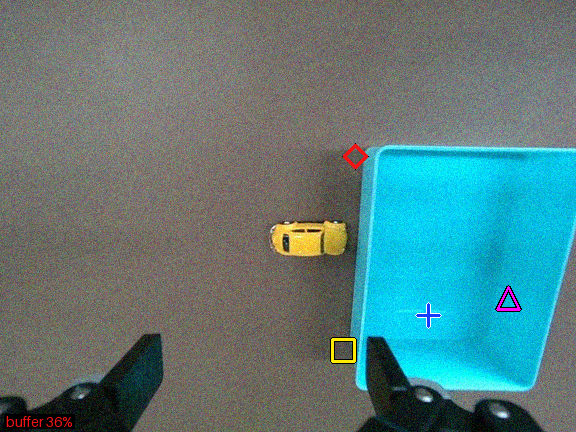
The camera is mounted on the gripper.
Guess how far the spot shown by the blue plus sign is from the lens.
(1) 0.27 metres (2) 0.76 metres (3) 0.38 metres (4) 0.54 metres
4
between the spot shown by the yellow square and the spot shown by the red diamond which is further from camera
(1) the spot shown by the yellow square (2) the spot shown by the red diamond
1
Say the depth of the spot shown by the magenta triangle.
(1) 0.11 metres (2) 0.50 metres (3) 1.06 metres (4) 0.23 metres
2
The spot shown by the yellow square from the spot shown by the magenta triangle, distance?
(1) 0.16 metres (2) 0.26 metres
2
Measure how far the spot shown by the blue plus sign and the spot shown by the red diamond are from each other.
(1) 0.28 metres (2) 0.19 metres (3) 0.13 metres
1
